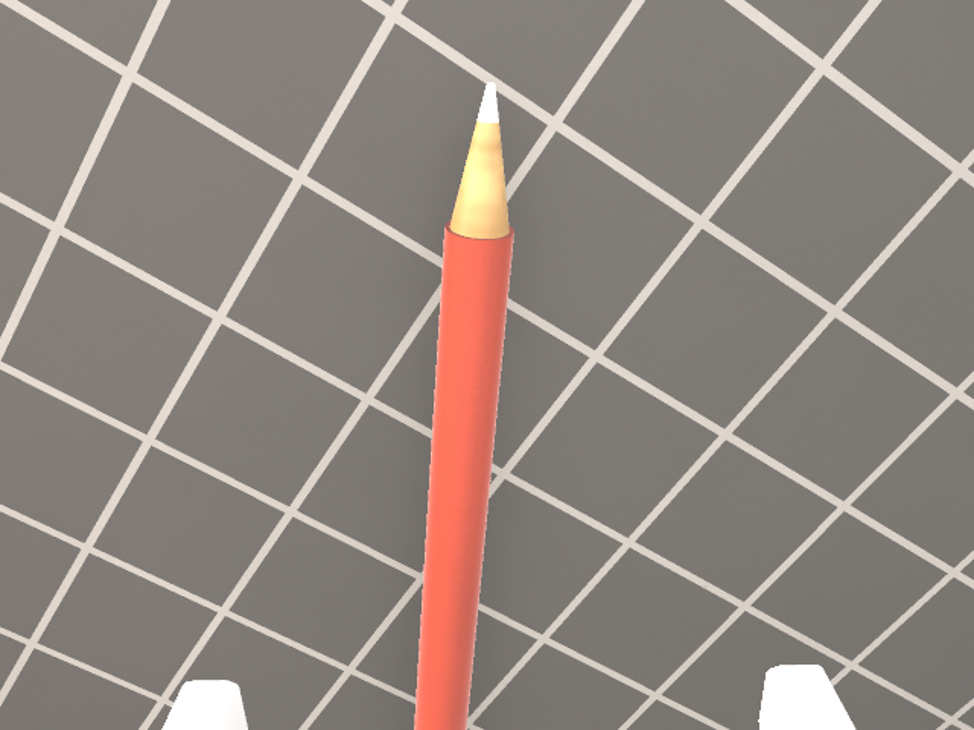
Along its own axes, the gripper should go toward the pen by 5 mm left and 15 mm up.
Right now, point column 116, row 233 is 84 mm from the gripper tips.
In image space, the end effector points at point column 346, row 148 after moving up.
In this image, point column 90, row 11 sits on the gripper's left.
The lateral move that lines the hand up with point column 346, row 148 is 21 mm left.
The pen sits 140 mm from the camera.
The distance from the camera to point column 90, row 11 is 123 mm.
